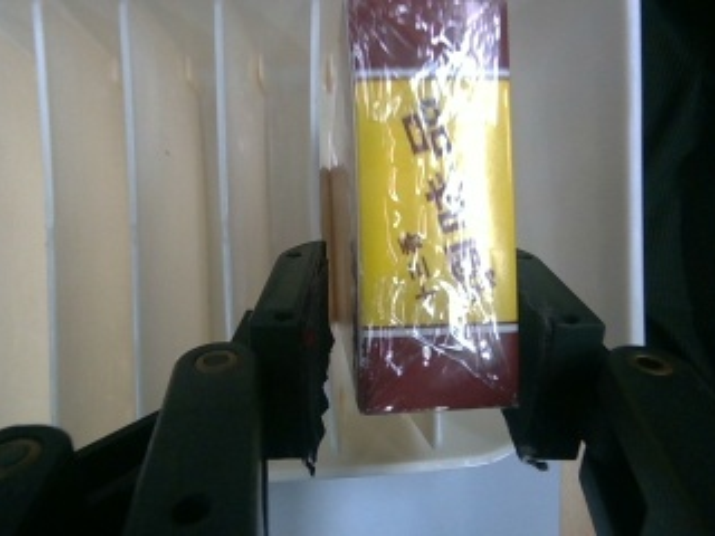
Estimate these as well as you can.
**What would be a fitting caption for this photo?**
A gripper holds a plastic-wrapped yellow and maroon box over a slotted rack.

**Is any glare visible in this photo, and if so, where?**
Yes, bright glare streaks show on the clear plastic wrap.

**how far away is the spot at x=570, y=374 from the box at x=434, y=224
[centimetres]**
3.2 cm.

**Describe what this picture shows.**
Black gripper jaws are on either side of a shiny, plastic-wrapped box with a yellow panel and maroon ends, above a cream-coloured holder with upright dividers.

